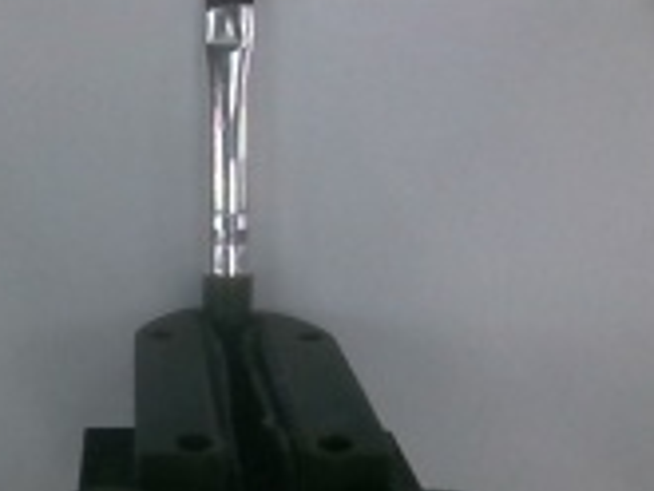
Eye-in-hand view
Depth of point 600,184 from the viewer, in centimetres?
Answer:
11.2 centimetres
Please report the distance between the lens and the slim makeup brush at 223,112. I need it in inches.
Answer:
4.0 inches
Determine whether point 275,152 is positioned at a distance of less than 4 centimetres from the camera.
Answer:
no
